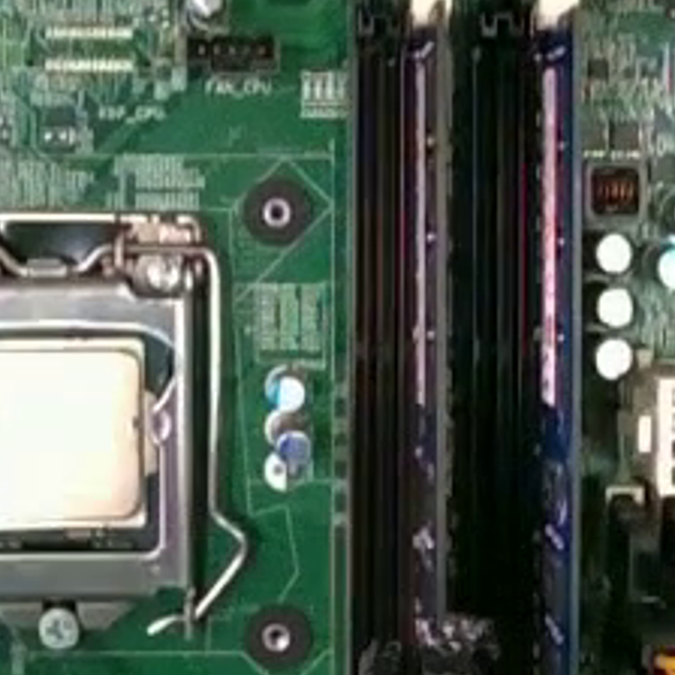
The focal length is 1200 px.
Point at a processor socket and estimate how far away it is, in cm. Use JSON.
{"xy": [58, 432], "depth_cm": 20.3}
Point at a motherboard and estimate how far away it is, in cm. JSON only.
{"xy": [85, 64], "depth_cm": 20.8}
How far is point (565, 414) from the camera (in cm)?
18.9
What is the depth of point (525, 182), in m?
0.200
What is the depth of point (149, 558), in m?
0.205
